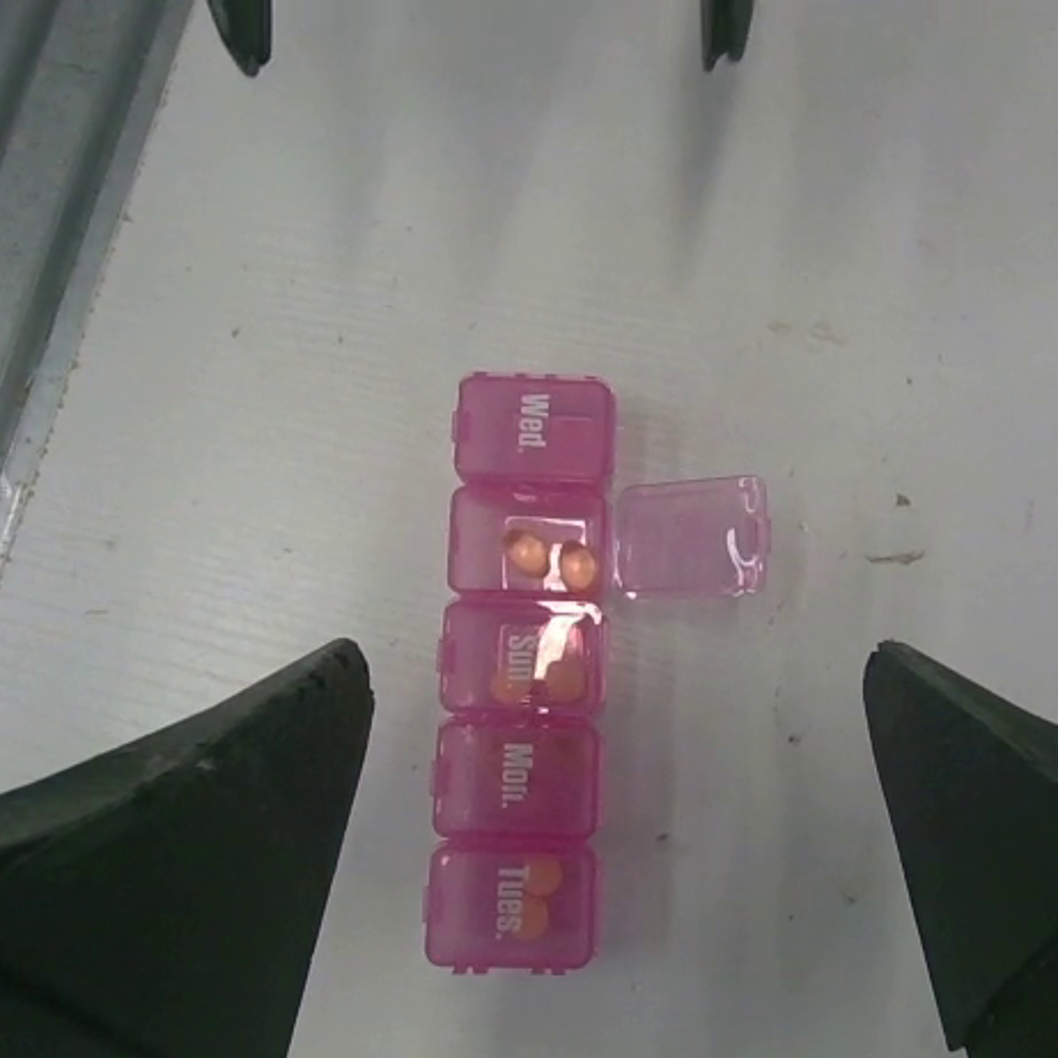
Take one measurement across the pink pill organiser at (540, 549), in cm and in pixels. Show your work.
Physical span ≈ 13.3 cm
Opposite edges: (582, 965), (615, 411)
Apparent span = √((615 - 582)² + (965 - 411)²) = 555 px
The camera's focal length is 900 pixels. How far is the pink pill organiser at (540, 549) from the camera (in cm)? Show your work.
Distance = focal length · physical span / apparent span = 900 · 13.3 / 555 = 21.6 cm
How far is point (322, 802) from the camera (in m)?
0.127
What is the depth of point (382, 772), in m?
0.229
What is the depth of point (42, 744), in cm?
22.6
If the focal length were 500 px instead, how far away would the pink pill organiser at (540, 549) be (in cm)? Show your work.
Distance = focal length · physical span / apparent span = 500 · 13.3 / 555 = 12.0 cm
